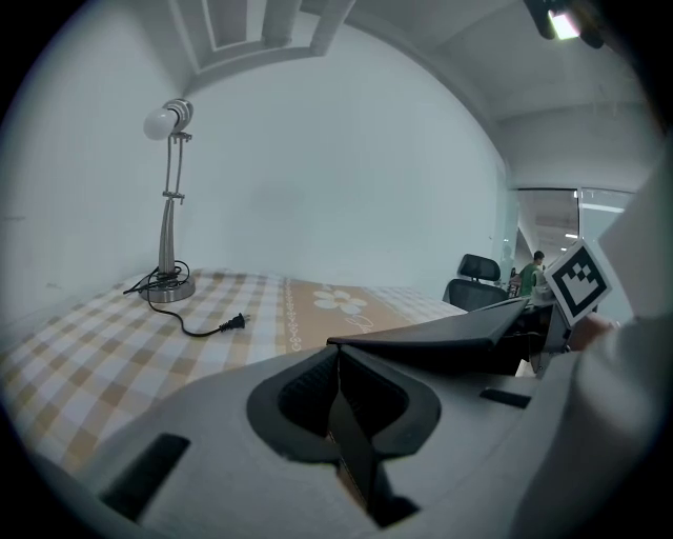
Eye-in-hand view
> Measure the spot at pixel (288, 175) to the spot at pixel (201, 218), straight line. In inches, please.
13.7
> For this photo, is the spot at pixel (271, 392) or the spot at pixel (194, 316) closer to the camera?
spot at pixel (271, 392)
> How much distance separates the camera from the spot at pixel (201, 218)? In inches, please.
17.3
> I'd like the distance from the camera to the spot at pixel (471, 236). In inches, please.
39.8
